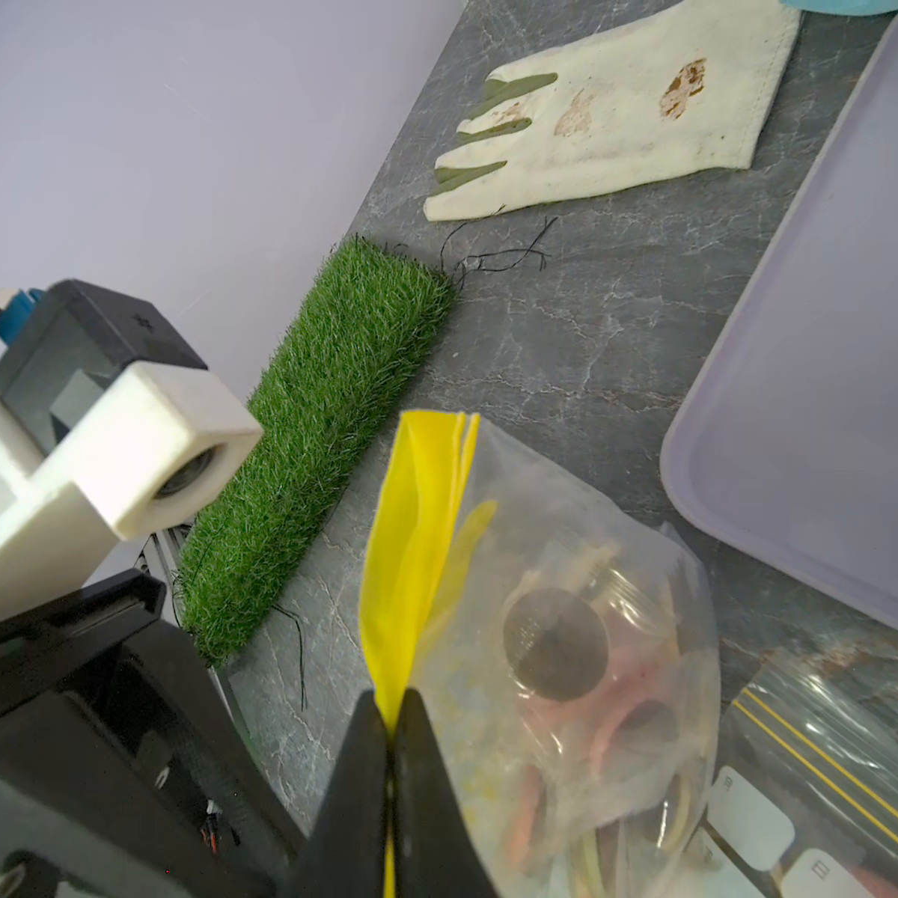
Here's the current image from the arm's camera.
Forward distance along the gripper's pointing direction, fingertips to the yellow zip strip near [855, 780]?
0.044 metres
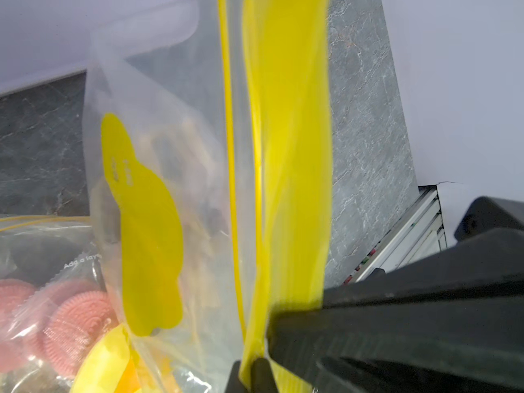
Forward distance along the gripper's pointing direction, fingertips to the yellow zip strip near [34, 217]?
0.092 metres
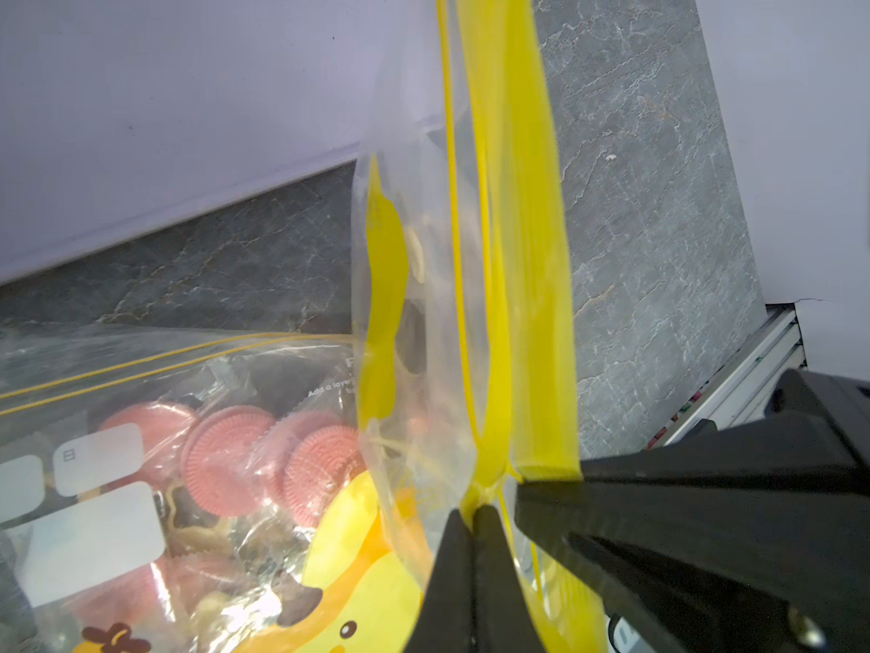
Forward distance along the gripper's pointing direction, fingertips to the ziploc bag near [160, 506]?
0.040 metres
